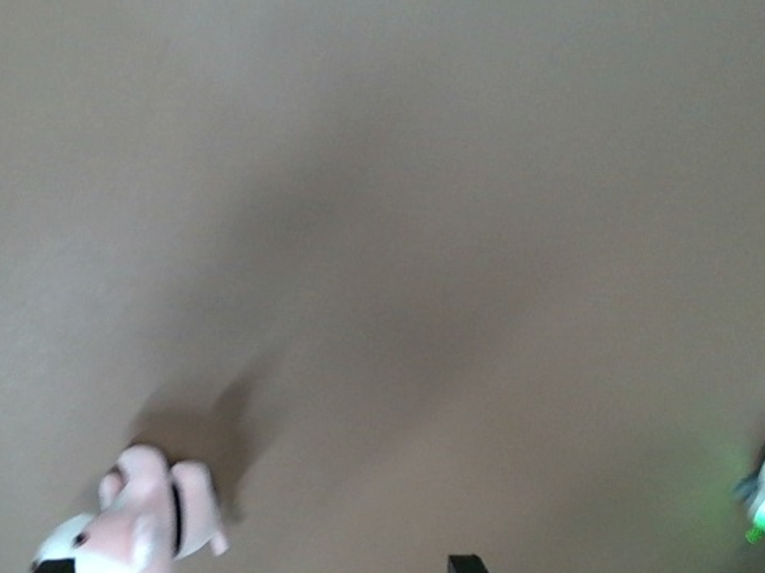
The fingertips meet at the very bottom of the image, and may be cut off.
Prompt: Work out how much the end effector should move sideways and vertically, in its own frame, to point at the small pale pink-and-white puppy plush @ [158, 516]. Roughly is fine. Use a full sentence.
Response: The gripper should go 4 inches to the left and 6 inches down.

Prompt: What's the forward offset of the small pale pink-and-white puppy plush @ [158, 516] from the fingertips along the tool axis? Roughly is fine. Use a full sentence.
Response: The small pale pink-and-white puppy plush @ [158, 516] lies ahead of the gripper tips, along the gripper axis, by 15 inches.

